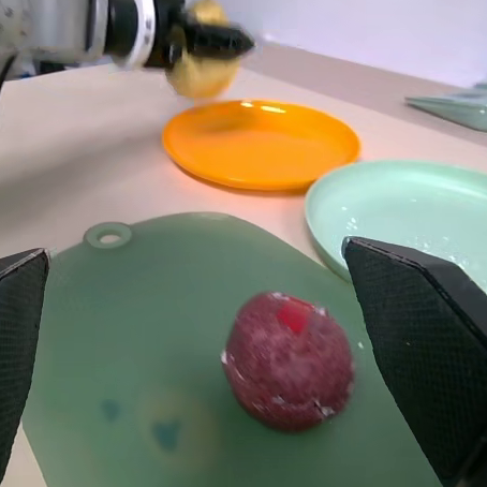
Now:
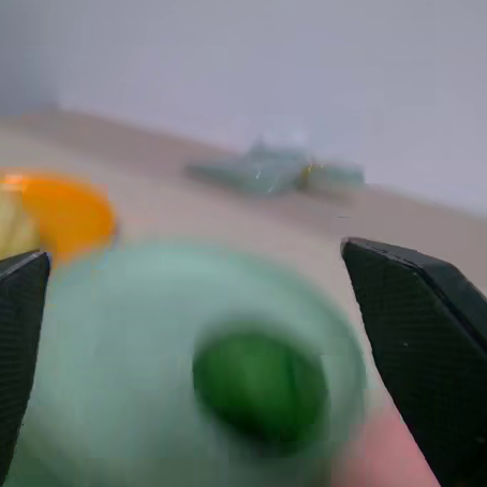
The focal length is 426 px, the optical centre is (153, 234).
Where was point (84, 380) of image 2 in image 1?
hidden
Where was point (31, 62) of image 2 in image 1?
out of view
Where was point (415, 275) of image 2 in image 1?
on the gripper
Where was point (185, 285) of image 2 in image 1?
[427, 204]
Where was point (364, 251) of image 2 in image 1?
on the gripper
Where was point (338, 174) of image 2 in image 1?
out of view
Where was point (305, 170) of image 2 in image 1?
out of view
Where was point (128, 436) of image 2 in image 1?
hidden
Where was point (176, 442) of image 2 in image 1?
hidden
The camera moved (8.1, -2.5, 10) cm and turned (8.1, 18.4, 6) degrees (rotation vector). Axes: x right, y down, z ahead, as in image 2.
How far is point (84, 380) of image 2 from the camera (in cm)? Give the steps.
In image 1: hidden, so can't triangulate
Estimated depth ≈ 22.1 cm
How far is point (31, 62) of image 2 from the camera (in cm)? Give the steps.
In image 1: out of view, so can't triangulate
Estimated depth ≈ 83.8 cm
